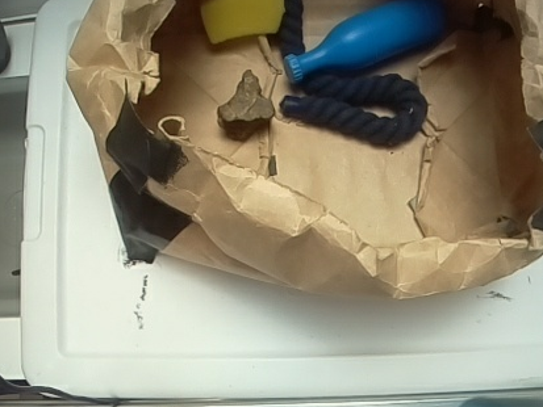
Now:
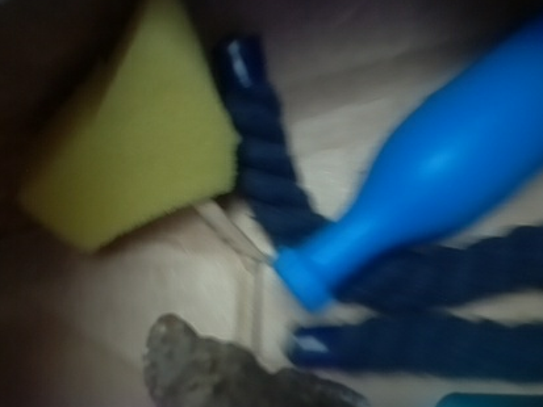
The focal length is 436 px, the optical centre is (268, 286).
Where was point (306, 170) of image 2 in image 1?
[306, 40]
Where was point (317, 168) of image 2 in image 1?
[310, 41]
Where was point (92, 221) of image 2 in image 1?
[221, 29]
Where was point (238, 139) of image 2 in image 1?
[284, 12]
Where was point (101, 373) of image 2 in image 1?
[199, 100]
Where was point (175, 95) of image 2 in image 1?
out of view
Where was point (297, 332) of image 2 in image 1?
[286, 98]
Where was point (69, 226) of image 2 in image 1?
[212, 28]
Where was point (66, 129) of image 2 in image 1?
out of view
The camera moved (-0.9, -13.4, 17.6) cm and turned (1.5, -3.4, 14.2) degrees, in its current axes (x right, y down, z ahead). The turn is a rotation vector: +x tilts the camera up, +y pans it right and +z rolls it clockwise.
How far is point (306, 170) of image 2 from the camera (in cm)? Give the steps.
In image 1: (306, 40)
Lens distortion: too large to triangulate
Depth ≈ 12.7 cm
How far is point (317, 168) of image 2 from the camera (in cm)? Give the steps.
In image 1: (310, 41)
Lens distortion: too large to triangulate
Depth ≈ 12.7 cm
